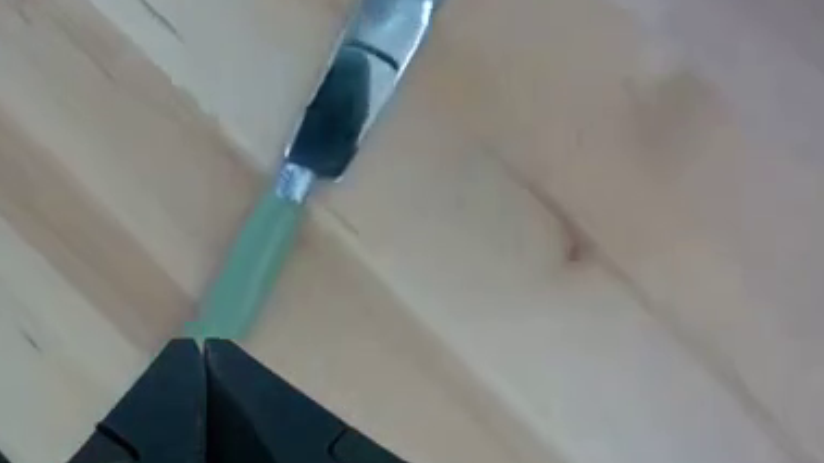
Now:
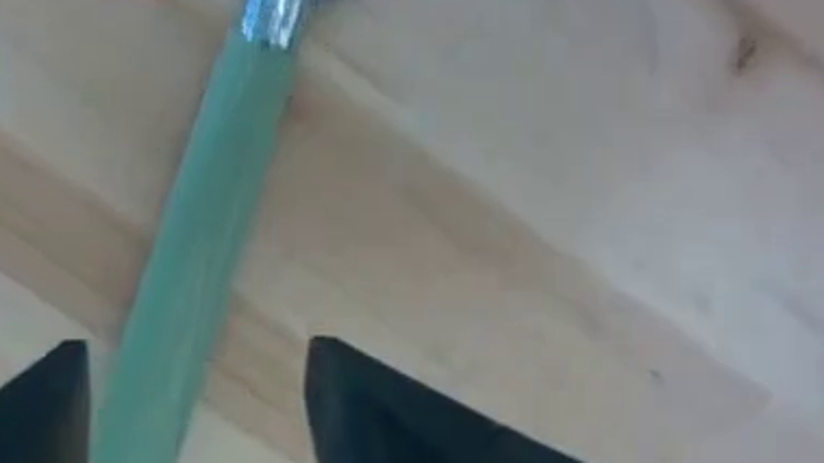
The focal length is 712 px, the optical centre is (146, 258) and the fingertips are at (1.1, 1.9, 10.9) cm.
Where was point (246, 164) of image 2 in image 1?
[265, 268]
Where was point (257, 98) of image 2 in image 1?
[279, 231]
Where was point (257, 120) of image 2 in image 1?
[276, 243]
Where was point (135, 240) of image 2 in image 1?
[189, 304]
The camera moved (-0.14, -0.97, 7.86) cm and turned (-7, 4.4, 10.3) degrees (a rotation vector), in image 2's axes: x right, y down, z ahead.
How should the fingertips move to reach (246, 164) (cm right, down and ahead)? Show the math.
In image 1: (265, 268)
Lens distortion: small
Corrected for the turn = (265, 268) rotated by (7, -4.4, -10.3) degrees = (202, 165)
Shift in x = 202 - 246 = -44 px
Pixels from centre = 202 - 146 = 56 px
Depth = (focal length · move right - pixels from centre · move ahead) / shift = (712 · (-0.14) - 56 · 7.86) / (-44) = (-99.68 - 440.16) / (-44) = -539.84 / (-44) = 12.3 cm
Right of the camera = (x - centre x) · depth / focal length = (246 - 146) · 12.3 / 712 = 1.7 cm
Down from the camera = (y - centre y) · depth / focal length = (164 - 258) · 12.3 / 712 = -1.6 cm
From the fingertips = (right, down, depth) - fingertips = (1.7, -1.6, 12.3) - (1.1, 1.9, 10.9) = (0.6, -3.5, 1.4) cm
Between the fingers? no
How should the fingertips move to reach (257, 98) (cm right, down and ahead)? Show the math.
In image 1: (279, 231)
Lens distortion: small
Corrected for the turn = (279, 231) rotated by (7, -4.4, -10.3) degrees = (210, 126)
Shift in x = 210 - 257 = -47 px
Pixels from centre = 210 - 146 = 64 px
Depth = (focal length · move right - pixels from centre · move ahead) / shift = (712 · (-0.14) - 64 · 7.86) / (-47) = (-99.68 - 503.04) / (-47) = -602.72 / (-47) = 12.8 cm
Right of the camera = (x - centre x) · depth / focal length = (257 - 146) · 12.8 / 712 = 2.0 cm
Down from the camera = (y - centre y) · depth / focal length = (98 - 258) · 12.8 / 712 = -2.9 cm
From the fingertips = (right, down, depth) - fingertips = (2.0, -2.9, 12.8) - (1.1, 1.9, 10.9) = (0.9, -4.8, 1.9) cm
Between the fingers? no
